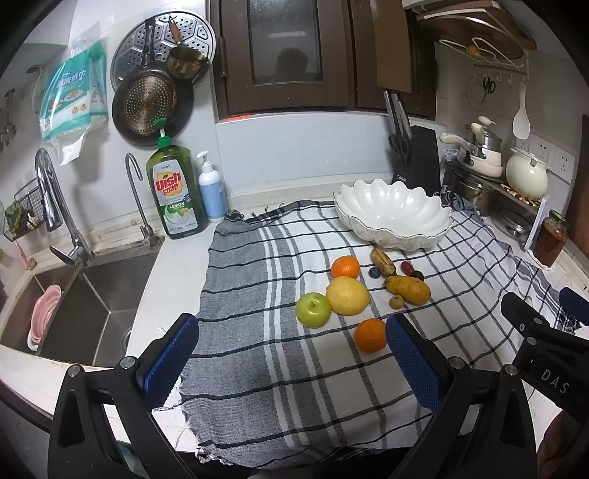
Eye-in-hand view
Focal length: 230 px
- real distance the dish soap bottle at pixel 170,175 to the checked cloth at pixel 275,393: 45.7 cm
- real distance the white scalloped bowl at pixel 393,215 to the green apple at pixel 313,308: 38.5 cm
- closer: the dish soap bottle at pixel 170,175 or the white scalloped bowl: The dish soap bottle
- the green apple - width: 4.7 cm
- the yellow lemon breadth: 5.9 cm
